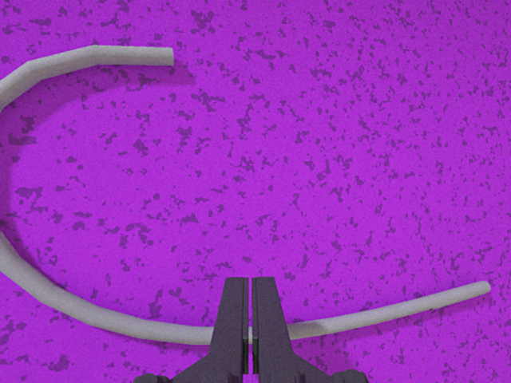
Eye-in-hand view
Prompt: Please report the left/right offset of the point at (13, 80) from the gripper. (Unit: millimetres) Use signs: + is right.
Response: -78

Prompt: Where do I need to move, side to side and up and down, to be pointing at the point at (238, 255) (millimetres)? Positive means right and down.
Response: [-5, -4]

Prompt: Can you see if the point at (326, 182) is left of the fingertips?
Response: no

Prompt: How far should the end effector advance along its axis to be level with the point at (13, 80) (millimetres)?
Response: 12

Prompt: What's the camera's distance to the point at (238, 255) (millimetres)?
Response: 129

